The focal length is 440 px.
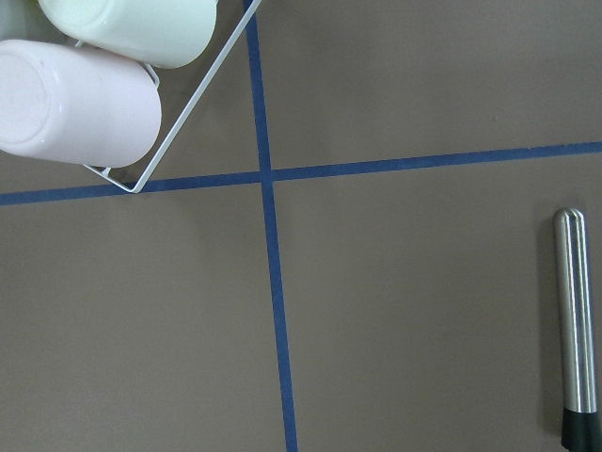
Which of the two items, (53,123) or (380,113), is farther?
(380,113)

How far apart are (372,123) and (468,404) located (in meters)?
0.262

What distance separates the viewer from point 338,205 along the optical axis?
0.381 m

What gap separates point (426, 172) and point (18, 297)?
0.366 meters

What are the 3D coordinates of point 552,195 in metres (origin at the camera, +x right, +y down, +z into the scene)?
(0.224, -0.030, 0.389)

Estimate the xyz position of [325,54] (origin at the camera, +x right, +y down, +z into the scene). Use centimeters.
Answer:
(2.1, -15.1, 37.8)

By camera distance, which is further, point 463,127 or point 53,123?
point 463,127

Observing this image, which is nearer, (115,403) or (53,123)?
(53,123)

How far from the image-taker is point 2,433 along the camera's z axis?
0.371 meters

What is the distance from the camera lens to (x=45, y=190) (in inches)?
14.53

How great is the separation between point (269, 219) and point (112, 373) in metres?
0.188

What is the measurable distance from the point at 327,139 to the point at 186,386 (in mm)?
245

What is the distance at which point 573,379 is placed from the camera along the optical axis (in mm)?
388

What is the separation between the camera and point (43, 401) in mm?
372

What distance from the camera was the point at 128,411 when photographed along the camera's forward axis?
375mm

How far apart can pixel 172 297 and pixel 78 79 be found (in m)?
0.202

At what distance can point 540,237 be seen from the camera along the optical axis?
38.9cm

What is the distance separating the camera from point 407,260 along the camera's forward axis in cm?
38.4

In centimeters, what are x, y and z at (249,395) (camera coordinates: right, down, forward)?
(-4.5, 14.5, 38.0)

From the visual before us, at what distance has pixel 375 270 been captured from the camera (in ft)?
1.258

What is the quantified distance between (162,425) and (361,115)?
318 millimetres
